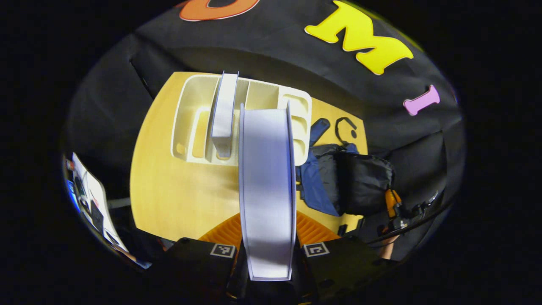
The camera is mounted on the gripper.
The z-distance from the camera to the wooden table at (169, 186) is 33 cm.
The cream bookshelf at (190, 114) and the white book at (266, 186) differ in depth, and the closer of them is the white book.
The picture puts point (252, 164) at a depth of 10 cm.
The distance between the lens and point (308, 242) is 7 cm.
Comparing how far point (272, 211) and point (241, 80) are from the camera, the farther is point (241, 80).
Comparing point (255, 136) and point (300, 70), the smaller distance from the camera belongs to point (255, 136).
